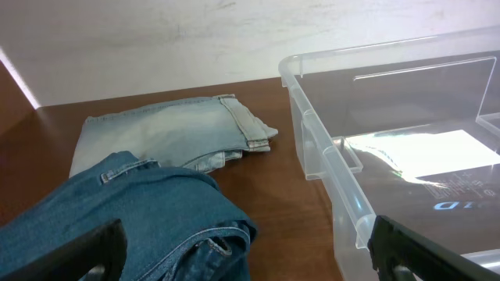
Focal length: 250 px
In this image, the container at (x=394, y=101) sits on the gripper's right.
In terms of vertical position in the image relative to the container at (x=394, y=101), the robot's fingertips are further down.
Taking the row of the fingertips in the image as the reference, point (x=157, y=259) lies below it.
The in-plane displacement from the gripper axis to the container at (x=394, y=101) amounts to 0.201 m to the right and 0.033 m down.
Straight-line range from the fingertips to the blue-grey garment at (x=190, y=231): 0.115 m.
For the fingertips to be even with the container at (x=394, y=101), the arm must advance 0.272 m.
